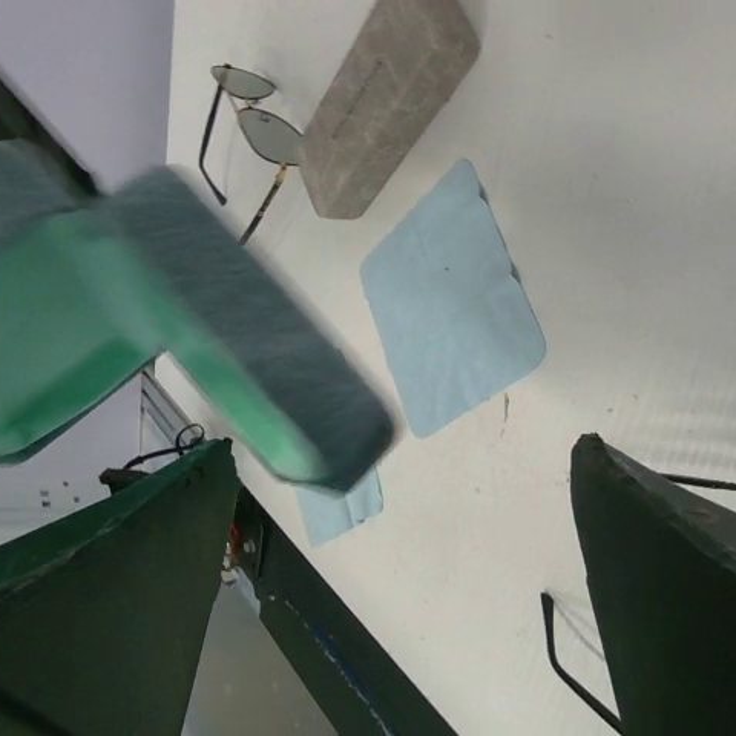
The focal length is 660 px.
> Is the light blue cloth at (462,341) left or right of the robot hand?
right
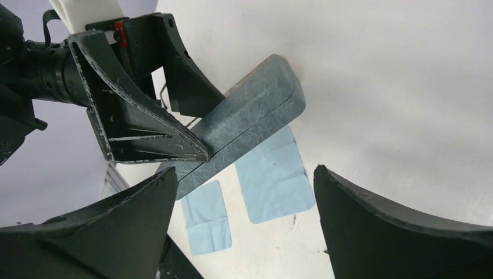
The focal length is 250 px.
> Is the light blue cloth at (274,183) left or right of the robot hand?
right
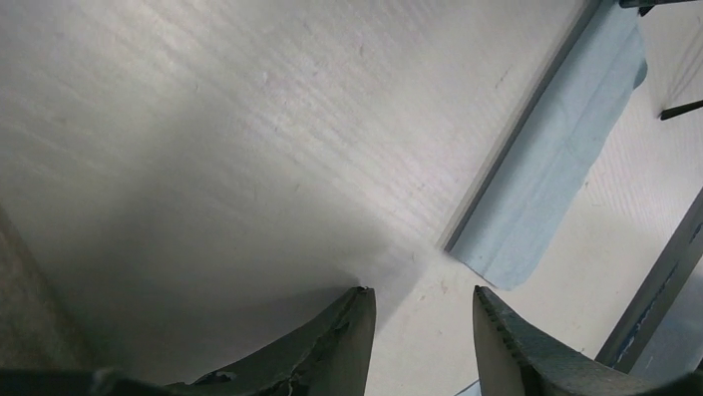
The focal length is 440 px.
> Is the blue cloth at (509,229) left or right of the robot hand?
right
